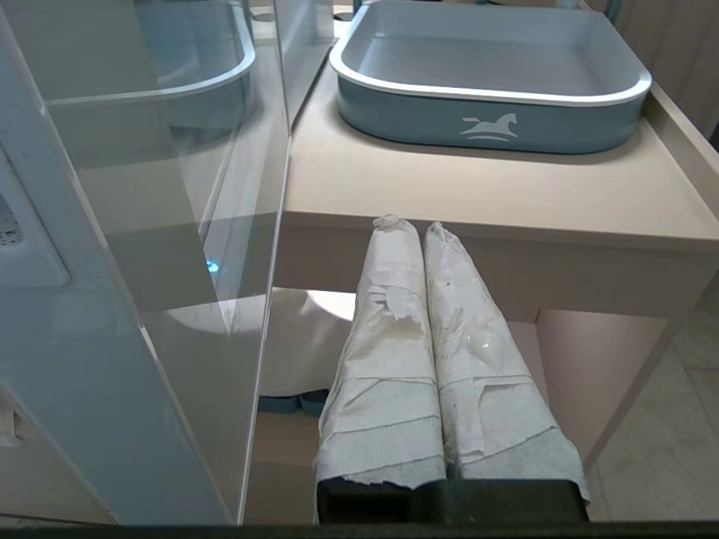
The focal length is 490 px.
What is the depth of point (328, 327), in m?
0.67
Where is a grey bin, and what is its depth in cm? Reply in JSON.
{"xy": [475, 76], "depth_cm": 64.8}
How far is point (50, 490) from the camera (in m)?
0.93
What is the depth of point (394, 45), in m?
0.72
